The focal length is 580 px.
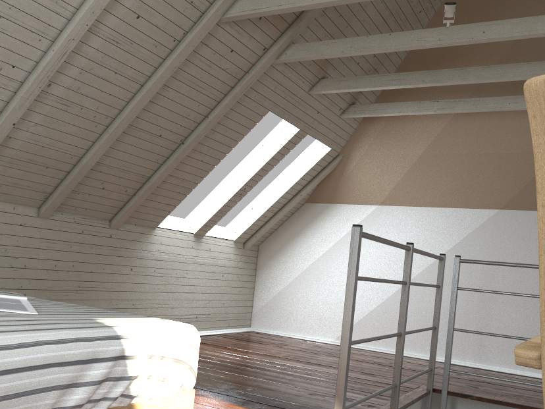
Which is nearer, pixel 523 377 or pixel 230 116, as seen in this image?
pixel 230 116

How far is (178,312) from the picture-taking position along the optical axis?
4.62 metres

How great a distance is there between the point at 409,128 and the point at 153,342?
3.77 m

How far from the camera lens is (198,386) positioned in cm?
284

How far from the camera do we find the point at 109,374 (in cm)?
127

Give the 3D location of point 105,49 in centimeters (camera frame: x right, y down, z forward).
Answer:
(-80, -73, 282)

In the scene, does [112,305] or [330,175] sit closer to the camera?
[112,305]

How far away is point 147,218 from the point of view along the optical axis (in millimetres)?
4179

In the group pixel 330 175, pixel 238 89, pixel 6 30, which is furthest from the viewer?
pixel 330 175

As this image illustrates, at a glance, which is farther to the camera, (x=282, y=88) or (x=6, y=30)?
(x=282, y=88)

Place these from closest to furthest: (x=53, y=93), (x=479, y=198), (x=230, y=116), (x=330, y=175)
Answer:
(x=53, y=93)
(x=230, y=116)
(x=479, y=198)
(x=330, y=175)

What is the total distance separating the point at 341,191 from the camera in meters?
5.35

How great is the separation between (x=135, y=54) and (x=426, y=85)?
6.05ft

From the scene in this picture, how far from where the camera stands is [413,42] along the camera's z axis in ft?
10.5

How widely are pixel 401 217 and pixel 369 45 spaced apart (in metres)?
2.17

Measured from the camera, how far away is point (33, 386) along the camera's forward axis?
108 cm

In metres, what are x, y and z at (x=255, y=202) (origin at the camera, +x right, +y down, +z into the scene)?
(-0.15, -0.01, 5.29)

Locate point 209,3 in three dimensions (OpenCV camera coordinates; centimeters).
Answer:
(-32, -99, 299)

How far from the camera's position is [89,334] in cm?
125

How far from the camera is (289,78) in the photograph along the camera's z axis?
3.87 meters

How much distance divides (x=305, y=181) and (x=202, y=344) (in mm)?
1749

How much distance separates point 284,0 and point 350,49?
24.1 inches

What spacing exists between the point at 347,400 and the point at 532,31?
2.01 meters
